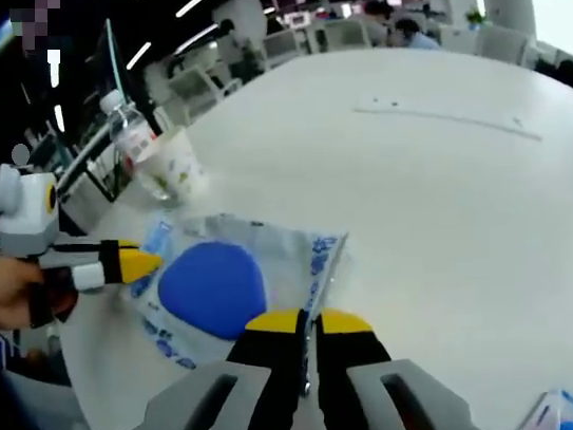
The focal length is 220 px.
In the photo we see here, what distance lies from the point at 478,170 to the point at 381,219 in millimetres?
117

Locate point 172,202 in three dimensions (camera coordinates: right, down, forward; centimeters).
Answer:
(-15.9, -1.7, 28.4)

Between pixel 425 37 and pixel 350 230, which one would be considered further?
pixel 425 37

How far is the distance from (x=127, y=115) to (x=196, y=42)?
5.250 meters

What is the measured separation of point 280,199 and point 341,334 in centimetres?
15.1

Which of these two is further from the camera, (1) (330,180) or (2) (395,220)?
(1) (330,180)

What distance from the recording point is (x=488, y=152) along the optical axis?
159mm

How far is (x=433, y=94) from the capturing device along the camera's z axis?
26.7 centimetres

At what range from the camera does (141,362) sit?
0.448 ft

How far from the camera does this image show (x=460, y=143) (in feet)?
0.594

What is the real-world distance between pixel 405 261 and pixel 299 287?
7.2 centimetres

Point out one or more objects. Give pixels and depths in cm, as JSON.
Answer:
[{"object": "packet", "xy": [216, 285], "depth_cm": 15.5}, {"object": "thin flat strip", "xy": [449, 117], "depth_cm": 21.7}]

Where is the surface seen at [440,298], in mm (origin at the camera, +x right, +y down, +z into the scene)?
(92, 52, 106)

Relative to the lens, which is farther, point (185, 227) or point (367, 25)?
point (367, 25)

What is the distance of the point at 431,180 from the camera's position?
16.6cm

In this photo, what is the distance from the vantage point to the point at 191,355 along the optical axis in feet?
0.422

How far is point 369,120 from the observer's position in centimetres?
26.0

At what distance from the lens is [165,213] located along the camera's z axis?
274 mm
